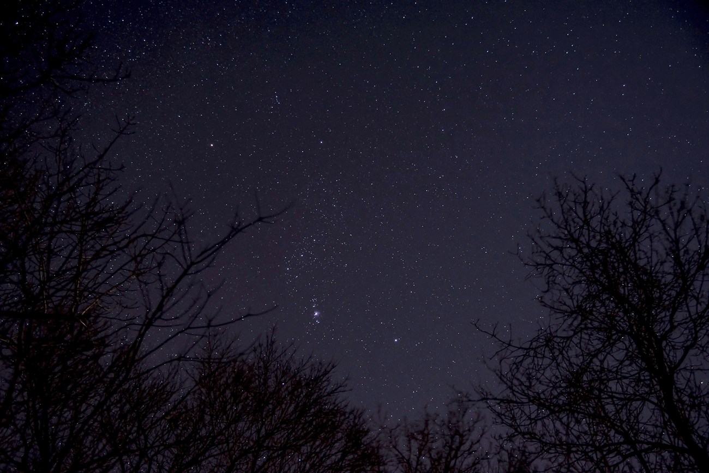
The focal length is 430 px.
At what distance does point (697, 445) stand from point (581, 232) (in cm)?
223

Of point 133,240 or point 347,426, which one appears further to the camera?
point 347,426

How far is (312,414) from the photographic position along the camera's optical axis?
768cm

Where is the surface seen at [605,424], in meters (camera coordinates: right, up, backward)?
(2.44, -1.83, -4.14)

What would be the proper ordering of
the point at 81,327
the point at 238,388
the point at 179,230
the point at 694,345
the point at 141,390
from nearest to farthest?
the point at 179,230 → the point at 81,327 → the point at 141,390 → the point at 694,345 → the point at 238,388

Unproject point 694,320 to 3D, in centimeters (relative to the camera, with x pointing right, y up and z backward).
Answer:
(334, -82, -418)

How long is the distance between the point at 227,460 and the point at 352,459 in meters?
2.47

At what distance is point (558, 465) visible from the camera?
4.13 m

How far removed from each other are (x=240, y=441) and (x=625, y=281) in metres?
6.07

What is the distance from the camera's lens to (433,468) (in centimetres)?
1310

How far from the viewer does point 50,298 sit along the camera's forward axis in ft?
8.04

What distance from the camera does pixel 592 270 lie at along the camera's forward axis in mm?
4648

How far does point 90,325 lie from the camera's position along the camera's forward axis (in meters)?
2.80

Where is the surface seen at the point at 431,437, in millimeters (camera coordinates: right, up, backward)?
(2497, -6568, -13852)

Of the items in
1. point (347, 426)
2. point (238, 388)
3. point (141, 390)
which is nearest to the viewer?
point (141, 390)

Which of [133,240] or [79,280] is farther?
[79,280]

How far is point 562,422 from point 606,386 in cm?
58

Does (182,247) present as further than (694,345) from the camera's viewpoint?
No

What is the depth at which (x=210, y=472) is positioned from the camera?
729 centimetres

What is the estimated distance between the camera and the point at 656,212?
15.0 ft

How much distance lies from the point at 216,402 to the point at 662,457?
6.31 metres

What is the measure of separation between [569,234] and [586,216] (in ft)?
0.98

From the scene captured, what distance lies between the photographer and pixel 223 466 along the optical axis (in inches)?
267
